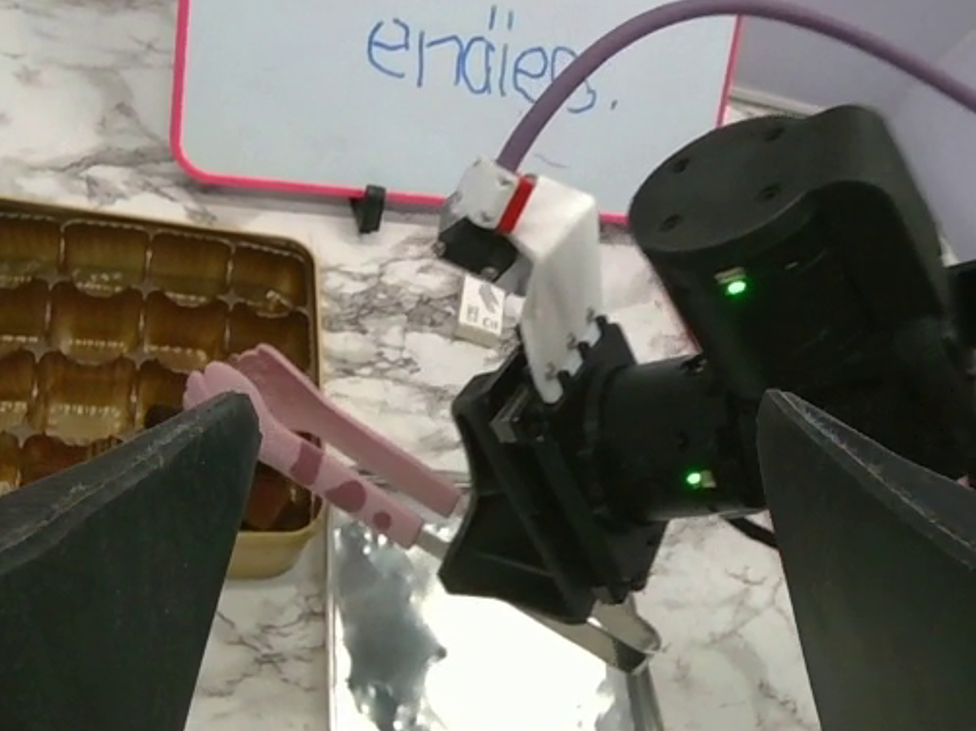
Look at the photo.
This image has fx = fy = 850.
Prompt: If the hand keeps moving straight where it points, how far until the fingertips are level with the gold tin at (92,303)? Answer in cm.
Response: About 20.0 centimetres

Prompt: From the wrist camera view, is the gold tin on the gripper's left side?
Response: Yes

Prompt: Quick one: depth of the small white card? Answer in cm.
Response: About 57.3 centimetres

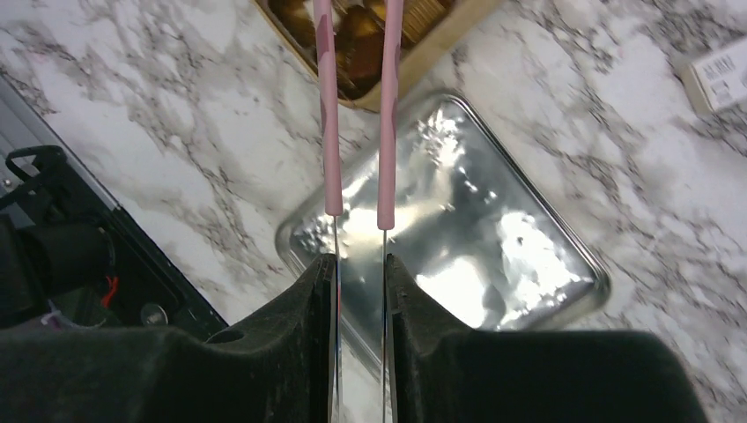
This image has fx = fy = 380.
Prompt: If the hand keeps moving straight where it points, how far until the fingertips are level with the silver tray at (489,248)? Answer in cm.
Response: About 7.5 centimetres

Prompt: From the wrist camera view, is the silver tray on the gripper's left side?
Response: No

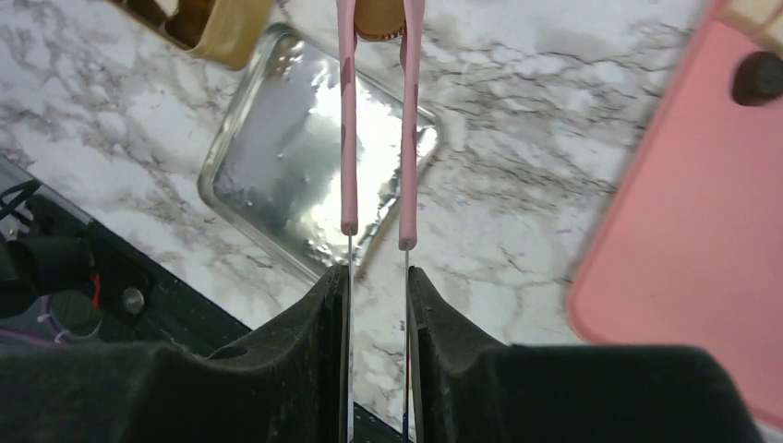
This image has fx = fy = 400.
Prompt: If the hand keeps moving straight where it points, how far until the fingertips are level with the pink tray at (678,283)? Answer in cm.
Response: About 6.8 centimetres

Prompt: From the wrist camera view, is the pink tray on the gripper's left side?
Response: No

